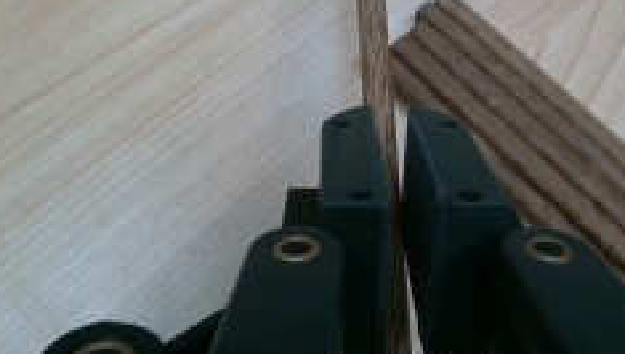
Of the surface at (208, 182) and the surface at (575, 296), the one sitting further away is the surface at (208, 182).
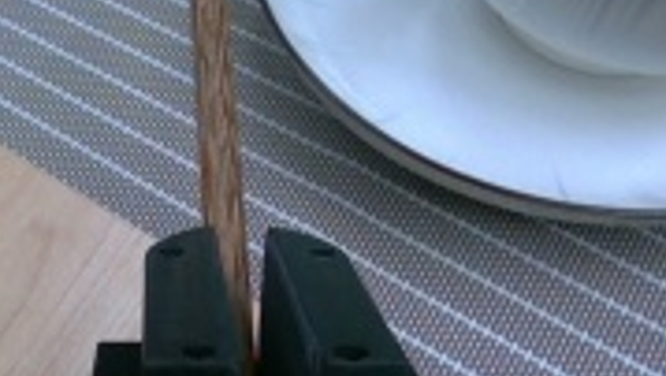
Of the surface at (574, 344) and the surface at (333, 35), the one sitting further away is the surface at (333, 35).
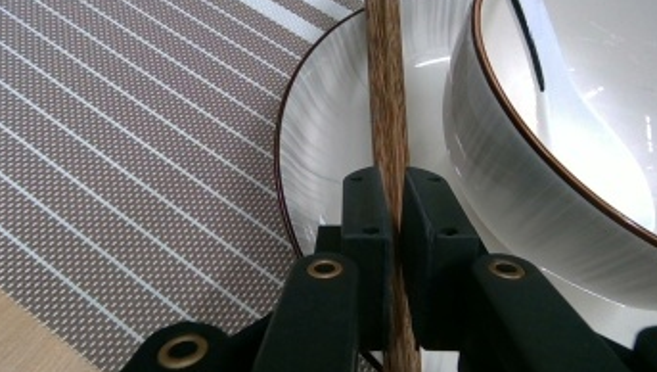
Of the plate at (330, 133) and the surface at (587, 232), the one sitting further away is the plate at (330, 133).
